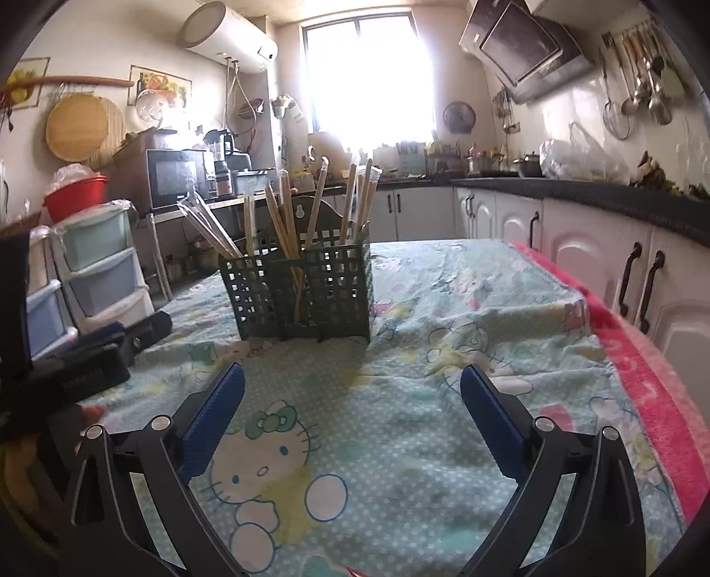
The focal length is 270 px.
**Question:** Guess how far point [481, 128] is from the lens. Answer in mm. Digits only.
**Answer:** 1859

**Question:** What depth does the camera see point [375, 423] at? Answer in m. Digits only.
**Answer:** 0.187

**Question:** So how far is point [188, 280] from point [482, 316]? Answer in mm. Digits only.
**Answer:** 1314

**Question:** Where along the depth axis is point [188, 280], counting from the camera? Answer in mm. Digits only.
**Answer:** 1175

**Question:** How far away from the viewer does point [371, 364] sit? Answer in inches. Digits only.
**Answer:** 10.1

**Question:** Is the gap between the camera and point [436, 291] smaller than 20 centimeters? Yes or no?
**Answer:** no

